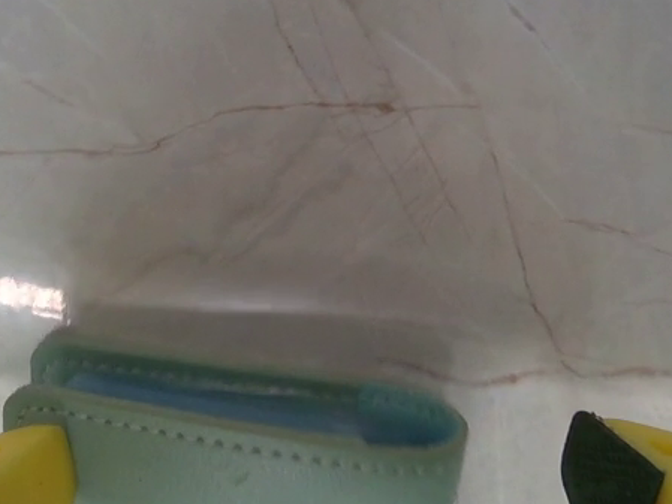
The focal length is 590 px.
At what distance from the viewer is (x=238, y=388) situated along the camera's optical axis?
0.10 m

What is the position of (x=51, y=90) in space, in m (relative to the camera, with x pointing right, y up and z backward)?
(-0.044, 0.025, -0.088)

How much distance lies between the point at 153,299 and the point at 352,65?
2.03 inches

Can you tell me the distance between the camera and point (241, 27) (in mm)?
85

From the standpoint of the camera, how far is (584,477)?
0.296 feet

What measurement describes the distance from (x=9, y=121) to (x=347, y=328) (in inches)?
2.54

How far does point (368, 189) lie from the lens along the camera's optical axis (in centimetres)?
9.4

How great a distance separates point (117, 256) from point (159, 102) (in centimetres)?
2.7

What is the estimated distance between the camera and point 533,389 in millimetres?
109

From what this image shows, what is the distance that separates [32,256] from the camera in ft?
0.32

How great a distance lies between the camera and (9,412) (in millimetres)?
91

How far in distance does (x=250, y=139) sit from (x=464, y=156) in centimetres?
3.4

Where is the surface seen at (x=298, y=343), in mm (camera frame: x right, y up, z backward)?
(-7, -16, -104)

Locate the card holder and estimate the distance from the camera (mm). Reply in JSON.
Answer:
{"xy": [259, 498], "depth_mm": 92}

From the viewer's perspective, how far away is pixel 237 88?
88 millimetres
